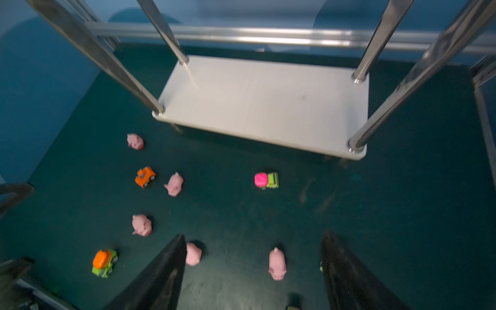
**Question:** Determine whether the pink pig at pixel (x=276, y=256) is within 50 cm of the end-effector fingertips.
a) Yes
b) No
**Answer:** a

